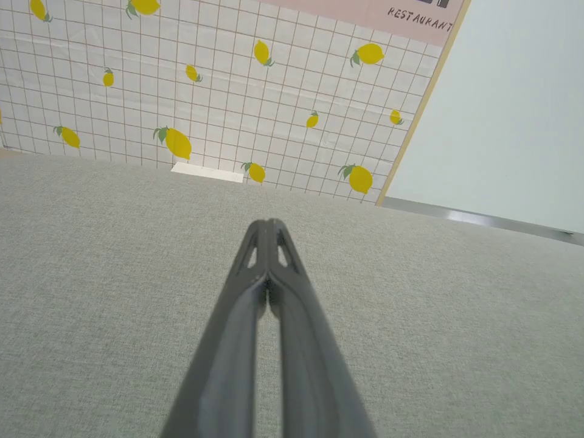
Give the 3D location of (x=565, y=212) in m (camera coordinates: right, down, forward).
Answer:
(1.138, -0.030, 1.331)

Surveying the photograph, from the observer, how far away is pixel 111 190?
0.333 m

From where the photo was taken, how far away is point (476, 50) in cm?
95.8

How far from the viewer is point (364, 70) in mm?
811

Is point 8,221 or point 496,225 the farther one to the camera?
point 496,225

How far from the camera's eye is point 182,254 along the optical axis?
272mm

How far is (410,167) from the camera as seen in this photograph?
1167 mm

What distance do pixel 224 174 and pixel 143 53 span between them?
39.9 cm

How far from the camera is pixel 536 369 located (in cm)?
26.9

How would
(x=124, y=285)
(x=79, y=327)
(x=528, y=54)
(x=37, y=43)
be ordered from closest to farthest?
1. (x=79, y=327)
2. (x=124, y=285)
3. (x=37, y=43)
4. (x=528, y=54)

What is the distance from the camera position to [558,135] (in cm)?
113.9

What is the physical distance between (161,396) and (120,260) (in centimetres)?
12.6

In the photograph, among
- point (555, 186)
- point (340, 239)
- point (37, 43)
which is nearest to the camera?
point (340, 239)

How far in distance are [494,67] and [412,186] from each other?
45.9cm

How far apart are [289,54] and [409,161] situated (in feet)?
2.039

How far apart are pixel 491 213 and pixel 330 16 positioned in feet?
3.441

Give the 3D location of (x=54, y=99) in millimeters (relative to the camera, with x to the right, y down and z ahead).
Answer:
(-700, -354, 772)

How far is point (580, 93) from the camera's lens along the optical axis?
3.467 ft

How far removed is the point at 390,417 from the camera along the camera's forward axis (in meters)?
0.203

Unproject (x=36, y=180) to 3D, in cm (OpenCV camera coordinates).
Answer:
(-31.2, -4.6, 32.0)

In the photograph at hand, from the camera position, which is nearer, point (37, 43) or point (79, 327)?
point (79, 327)

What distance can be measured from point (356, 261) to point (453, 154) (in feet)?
3.327

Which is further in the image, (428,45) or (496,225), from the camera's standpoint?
(496,225)
